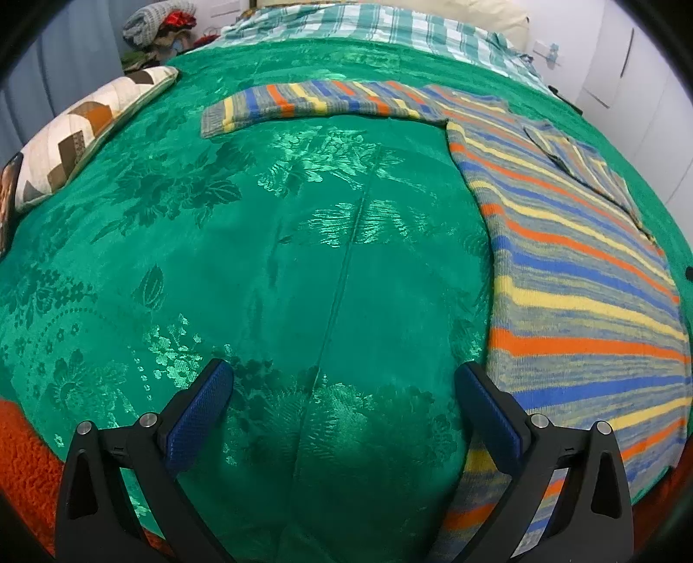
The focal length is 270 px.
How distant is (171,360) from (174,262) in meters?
0.05

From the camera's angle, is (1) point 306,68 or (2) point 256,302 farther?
(1) point 306,68

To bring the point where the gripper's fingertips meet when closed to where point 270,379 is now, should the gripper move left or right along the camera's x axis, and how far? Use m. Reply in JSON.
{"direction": "left", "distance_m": 0.028}

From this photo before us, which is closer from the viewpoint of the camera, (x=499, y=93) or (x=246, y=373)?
(x=246, y=373)

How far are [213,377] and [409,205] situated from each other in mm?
132

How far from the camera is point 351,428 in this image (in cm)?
8.7

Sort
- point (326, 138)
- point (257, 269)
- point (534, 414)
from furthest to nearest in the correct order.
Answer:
point (326, 138) > point (257, 269) > point (534, 414)

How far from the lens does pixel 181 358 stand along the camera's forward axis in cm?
9.3

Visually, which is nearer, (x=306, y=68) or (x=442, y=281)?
(x=442, y=281)

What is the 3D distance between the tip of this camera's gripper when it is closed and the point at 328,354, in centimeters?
3.2

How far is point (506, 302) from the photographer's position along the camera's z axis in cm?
11.7

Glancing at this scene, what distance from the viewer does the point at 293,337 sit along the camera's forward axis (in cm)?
10.3

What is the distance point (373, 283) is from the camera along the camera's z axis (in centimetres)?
11.8

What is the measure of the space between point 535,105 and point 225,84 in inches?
25.05

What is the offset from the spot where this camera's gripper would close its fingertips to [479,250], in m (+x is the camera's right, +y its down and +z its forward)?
(0.075, -0.055, 0.004)

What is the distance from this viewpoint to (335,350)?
3.98 inches

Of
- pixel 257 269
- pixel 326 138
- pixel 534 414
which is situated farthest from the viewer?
pixel 326 138

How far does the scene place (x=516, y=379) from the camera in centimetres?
9.8

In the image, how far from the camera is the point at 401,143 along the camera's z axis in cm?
18.4

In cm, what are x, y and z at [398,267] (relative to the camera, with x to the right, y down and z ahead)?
(2.5, -0.9, 12.3)

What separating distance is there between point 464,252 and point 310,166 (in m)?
0.11

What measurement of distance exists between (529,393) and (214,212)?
18.8 cm

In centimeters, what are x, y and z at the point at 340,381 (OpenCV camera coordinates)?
(-0.2, 3.6, 9.5)

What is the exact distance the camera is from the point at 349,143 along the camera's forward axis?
0.582 feet

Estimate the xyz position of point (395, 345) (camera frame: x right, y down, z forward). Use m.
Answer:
(0.020, 0.024, 0.104)

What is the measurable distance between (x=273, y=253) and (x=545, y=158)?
0.32 meters

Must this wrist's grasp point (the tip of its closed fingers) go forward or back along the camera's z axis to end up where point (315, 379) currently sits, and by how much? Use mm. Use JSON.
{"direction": "back", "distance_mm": 35}
